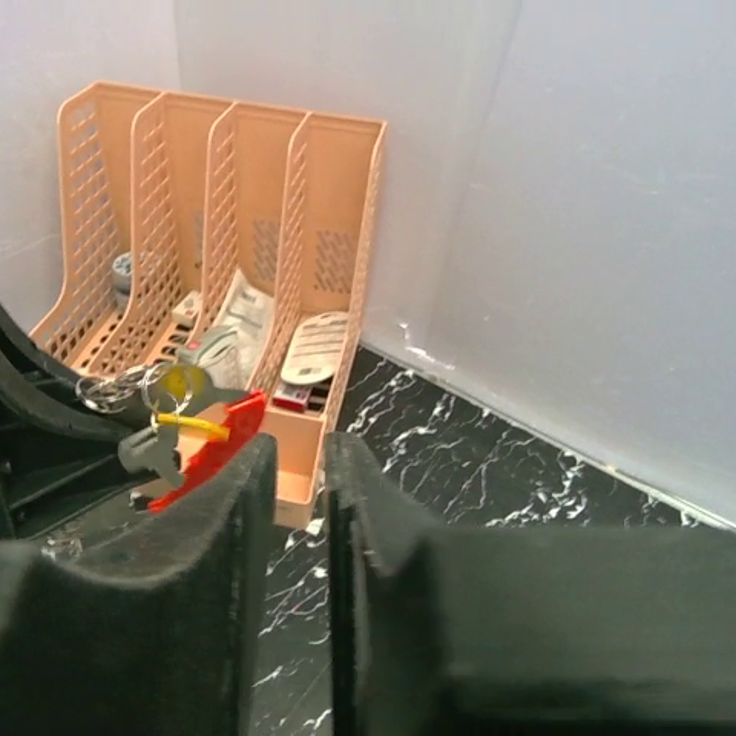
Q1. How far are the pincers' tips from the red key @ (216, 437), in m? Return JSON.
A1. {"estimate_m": 0.130}

